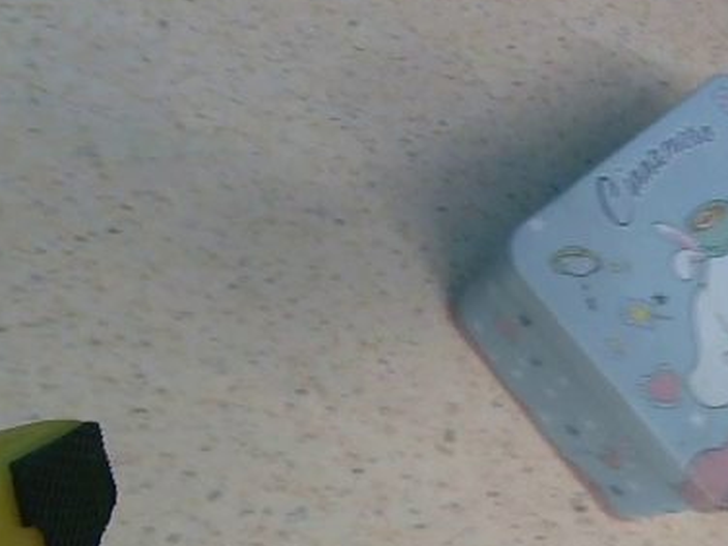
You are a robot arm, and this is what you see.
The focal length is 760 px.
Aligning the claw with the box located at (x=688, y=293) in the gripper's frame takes 8.4 cm right and 10.1 cm down.
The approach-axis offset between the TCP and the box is 18.2 cm.
